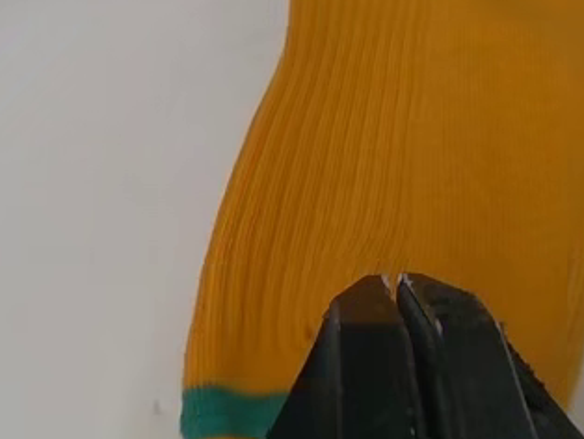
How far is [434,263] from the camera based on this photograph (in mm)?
118

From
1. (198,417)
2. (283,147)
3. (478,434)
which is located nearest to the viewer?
(478,434)

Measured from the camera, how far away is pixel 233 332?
119mm

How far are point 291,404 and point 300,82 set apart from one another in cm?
9.7

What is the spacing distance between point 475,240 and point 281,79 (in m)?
0.061

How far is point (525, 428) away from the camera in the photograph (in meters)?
0.064

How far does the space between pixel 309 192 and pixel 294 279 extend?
0.73 inches

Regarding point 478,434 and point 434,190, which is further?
point 434,190

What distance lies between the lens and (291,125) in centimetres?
14.6

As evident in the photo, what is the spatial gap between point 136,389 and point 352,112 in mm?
65

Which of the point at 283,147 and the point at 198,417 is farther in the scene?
the point at 283,147

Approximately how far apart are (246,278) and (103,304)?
34 mm

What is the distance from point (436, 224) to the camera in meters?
0.123

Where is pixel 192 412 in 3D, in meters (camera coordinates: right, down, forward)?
(-0.015, 0.030, 0.115)

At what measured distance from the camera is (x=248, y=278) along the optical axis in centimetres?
12.4

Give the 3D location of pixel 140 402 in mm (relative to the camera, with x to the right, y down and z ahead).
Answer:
(-25, 30, 123)

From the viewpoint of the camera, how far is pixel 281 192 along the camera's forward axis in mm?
133

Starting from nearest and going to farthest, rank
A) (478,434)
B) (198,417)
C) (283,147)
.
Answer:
(478,434), (198,417), (283,147)

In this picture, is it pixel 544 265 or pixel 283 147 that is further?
pixel 283 147

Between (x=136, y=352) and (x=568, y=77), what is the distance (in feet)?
0.313

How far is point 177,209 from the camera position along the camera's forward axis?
0.151m

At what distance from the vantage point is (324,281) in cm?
12.0

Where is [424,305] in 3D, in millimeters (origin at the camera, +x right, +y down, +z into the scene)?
(15, 10, 83)
